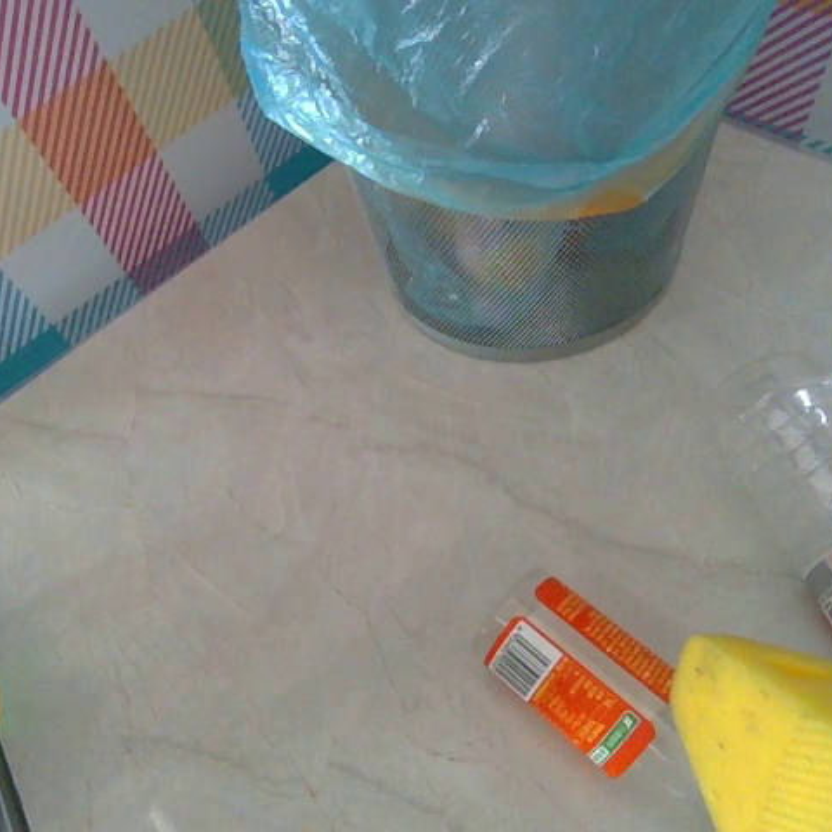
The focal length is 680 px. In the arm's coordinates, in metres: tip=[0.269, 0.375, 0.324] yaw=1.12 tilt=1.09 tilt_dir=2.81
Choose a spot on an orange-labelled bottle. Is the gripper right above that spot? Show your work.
Orange-labelled bottle: pixel (576, 678)
Where the gripper would land: below the picture
Gap right in the picture ~ 0.055 m
Gap up in the picture ~ 0.057 m
Picture right, in the arm's axes = (cos(yaw), sin(yaw)) = (cos(1.12), sin(1.12)) = (0.436, 0.900)
Picture up, in the arm's axes = (-sin(yaw), cos(yaw)) = (-0.900, 0.436)
Move = gap right * picture right + gap up * picture up = 0.055 * (0.436, 0.900) + 0.057 * (-0.900, 0.436) = (-0.027, 0.074) m
Target = tip + move = (0.269, 0.375) + (-0.027, 0.074) = (0.242, 0.449) m
Distance to move = sqrt((-0.027)**2 + 0.074**2) = 0.079 m
Lined up (within 0.02 m)? 0.079 >= 0.02, so no
